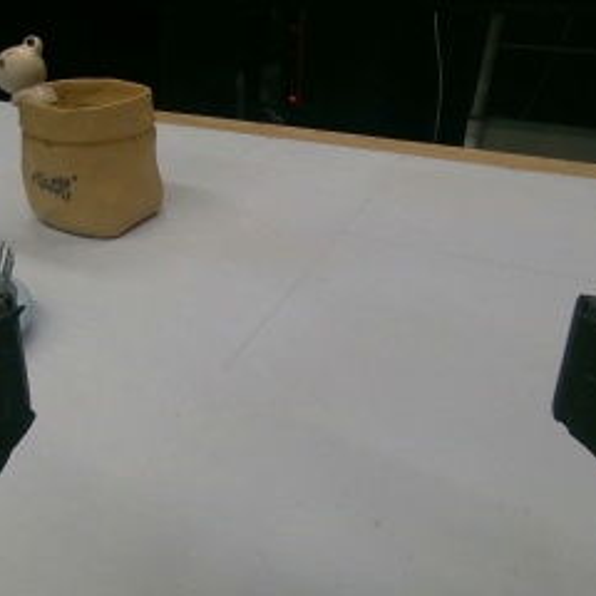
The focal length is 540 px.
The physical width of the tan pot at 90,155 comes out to 76 mm.
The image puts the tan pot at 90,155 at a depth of 294 mm.
